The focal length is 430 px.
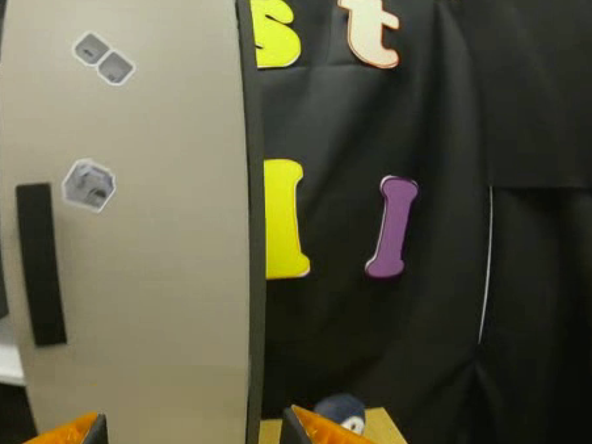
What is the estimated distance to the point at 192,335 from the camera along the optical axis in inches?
15.15

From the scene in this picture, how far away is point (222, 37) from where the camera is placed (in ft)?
1.288

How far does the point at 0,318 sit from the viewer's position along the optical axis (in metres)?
0.564

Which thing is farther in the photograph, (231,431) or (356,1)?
(356,1)

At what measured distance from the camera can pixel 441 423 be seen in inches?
45.43

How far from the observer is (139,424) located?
0.349 m

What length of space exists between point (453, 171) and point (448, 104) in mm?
224

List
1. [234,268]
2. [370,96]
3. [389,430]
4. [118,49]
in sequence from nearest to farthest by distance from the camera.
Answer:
1. [118,49]
2. [234,268]
3. [389,430]
4. [370,96]

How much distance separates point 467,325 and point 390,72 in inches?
32.67

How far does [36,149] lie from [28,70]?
0.263 ft

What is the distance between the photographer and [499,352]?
43.08 inches

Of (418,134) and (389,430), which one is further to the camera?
(418,134)

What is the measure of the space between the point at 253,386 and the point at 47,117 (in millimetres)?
374

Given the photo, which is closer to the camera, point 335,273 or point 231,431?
point 231,431

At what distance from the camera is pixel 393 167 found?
1.045 meters

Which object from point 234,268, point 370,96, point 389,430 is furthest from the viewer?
point 370,96

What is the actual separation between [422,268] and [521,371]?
1.532ft

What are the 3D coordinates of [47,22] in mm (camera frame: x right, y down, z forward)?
(-198, -207, 278)

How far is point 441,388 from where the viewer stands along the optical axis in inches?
45.01

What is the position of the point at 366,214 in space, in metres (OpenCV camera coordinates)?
(0.176, -0.022, 1.017)

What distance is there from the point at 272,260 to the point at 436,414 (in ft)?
2.676

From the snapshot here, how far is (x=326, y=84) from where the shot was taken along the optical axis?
0.983 meters

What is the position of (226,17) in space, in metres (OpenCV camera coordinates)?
(-0.059, -0.250, 0.395)
